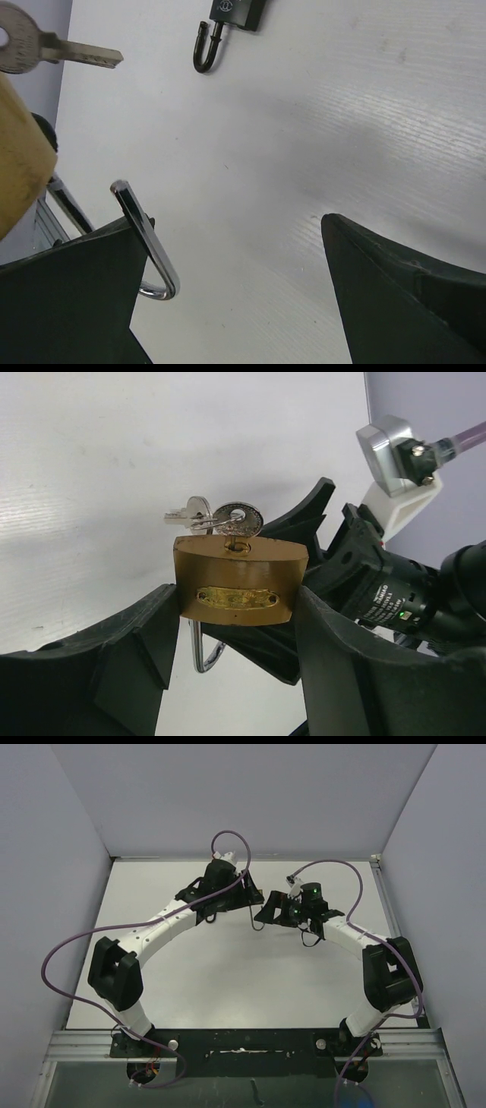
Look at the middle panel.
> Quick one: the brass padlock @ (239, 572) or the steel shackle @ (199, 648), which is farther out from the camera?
The steel shackle.
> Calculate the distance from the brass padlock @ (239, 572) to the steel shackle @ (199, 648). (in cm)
Around 6.9 centimetres.
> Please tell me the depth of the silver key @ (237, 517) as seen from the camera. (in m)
Around 0.131 metres.
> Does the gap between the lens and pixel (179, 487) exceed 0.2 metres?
Yes.
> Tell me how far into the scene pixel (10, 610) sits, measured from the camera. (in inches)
Around 10.1 inches.
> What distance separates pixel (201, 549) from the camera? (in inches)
Around 4.9 inches.
